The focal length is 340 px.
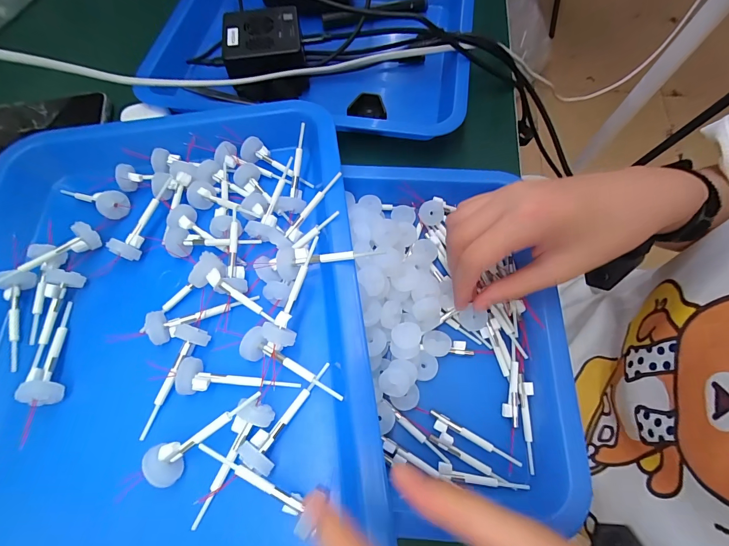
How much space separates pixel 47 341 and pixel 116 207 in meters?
0.102

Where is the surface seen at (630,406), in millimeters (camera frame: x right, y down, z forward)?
(231, 116, 296)

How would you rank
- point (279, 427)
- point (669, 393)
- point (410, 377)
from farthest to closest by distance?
point (669, 393) → point (410, 377) → point (279, 427)

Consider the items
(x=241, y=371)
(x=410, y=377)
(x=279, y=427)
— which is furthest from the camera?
(x=410, y=377)

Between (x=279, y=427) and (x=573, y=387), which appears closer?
(x=279, y=427)

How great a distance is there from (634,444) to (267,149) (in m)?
0.397

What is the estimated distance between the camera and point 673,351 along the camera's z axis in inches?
10.45

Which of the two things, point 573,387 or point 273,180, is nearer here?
point 573,387

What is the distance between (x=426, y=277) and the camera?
259mm

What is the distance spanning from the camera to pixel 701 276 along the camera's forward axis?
258mm

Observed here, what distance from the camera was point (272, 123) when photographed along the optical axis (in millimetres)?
276

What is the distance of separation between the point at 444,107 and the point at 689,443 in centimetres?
38.6

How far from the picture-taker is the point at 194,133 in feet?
0.892

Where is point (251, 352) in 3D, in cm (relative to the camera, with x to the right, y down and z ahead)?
(-6.8, 4.8, 20.4)

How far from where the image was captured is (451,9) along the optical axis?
0.434 metres

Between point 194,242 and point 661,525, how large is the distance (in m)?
0.393

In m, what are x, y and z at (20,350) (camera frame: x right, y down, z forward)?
(-0.220, 0.050, 0.218)

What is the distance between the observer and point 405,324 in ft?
0.817

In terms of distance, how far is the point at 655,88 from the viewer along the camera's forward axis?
0.702 meters

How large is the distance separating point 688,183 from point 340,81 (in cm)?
31.6

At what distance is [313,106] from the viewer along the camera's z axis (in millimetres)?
270

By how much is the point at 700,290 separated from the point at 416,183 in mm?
229

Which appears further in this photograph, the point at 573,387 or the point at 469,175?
the point at 469,175
